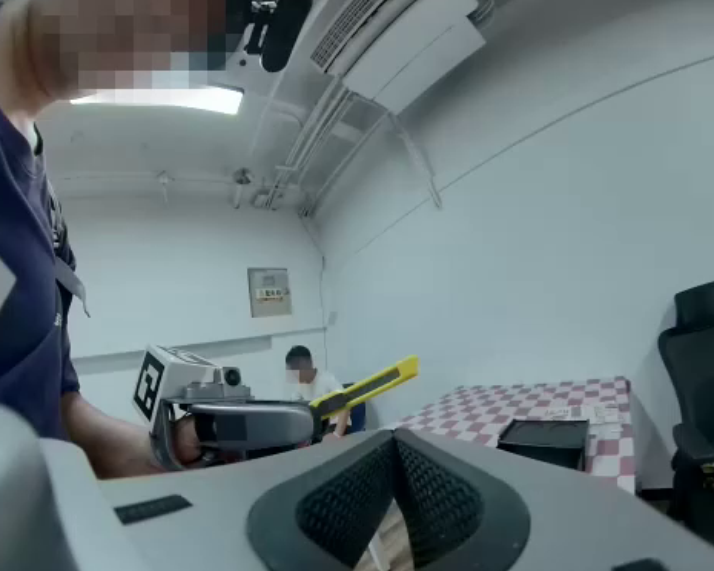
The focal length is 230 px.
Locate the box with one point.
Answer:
(547, 439)

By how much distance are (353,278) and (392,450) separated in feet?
7.70

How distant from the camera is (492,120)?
46.82 inches

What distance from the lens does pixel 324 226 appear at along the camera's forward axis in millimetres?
2955

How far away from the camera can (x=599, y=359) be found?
705 millimetres

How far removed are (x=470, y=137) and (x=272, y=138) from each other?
5.845 feet

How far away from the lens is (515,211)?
3.640 ft

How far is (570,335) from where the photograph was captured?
84.1 centimetres

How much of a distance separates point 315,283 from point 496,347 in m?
2.24

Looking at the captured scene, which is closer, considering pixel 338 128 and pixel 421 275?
pixel 421 275

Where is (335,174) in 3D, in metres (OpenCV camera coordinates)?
(-0.258, -1.233, 2.516)

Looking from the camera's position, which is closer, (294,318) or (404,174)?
(404,174)

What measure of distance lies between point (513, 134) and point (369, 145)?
1455 mm

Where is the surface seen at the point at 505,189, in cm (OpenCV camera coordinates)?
(84.2, -58.9, 115.1)

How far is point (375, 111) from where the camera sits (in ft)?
6.78

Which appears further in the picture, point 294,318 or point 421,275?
point 294,318

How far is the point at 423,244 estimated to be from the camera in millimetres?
1682

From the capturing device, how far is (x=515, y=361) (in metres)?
1.08
